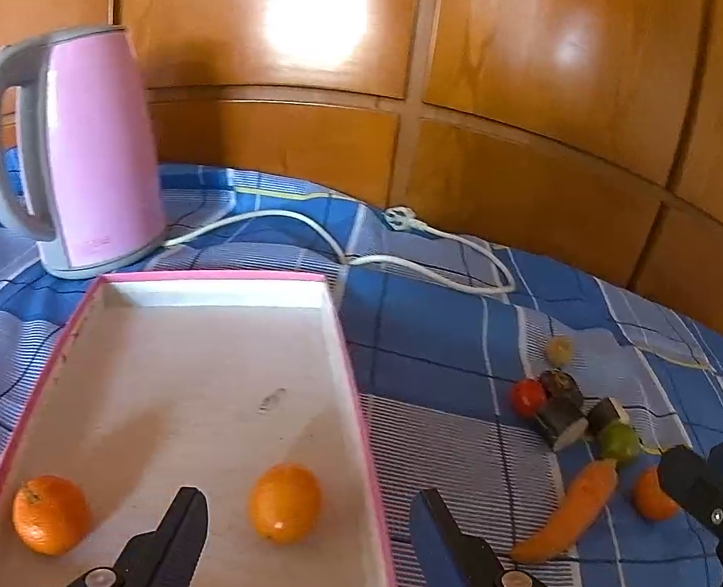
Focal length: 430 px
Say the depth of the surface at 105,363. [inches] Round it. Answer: 10
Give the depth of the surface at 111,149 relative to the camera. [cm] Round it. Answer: 32
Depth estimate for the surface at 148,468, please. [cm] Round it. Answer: 19
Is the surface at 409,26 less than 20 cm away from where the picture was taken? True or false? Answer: false
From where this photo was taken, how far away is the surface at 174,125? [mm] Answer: 498
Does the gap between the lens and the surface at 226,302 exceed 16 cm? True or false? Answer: true
